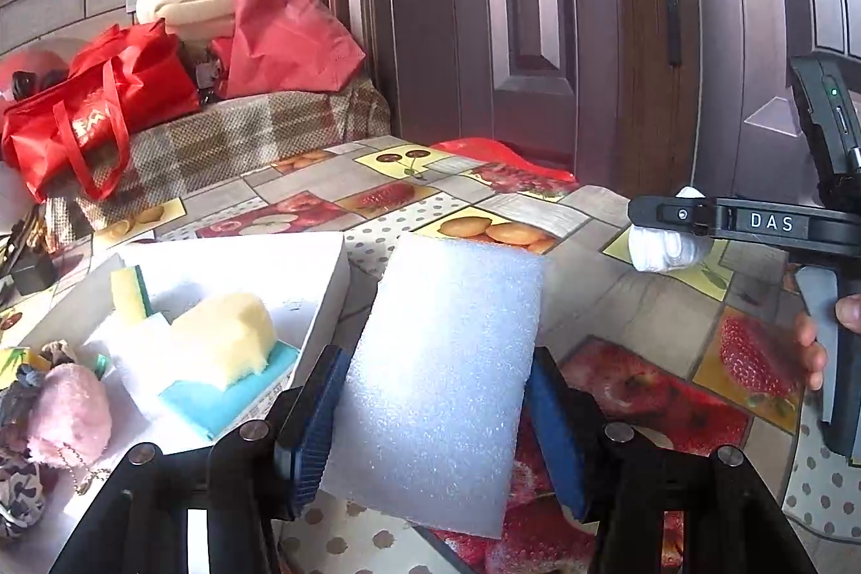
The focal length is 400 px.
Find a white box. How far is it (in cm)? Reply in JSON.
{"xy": [323, 304], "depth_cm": 22.8}
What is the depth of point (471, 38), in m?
0.821
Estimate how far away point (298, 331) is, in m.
0.259
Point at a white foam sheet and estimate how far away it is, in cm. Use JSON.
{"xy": [440, 381], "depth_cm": 10.4}
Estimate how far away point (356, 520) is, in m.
0.144
